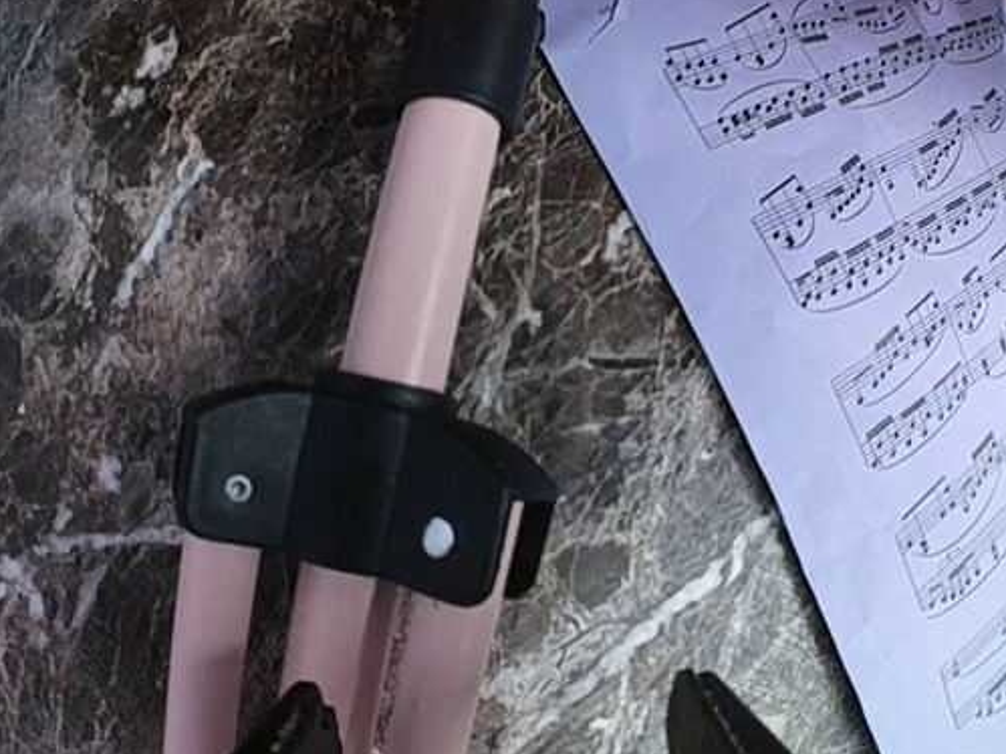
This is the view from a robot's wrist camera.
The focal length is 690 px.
Could you tell me the width of the black collar at pixel (x=357, y=505) (millimeters)?
About 30 mm.
How far into the scene is the sheet music at pixel (x=871, y=305), counting from the camera (millimeters)?
About 163 mm.
Before I go further, how long is the black collar at pixel (x=357, y=505) (millimeters)?
About 59 mm.
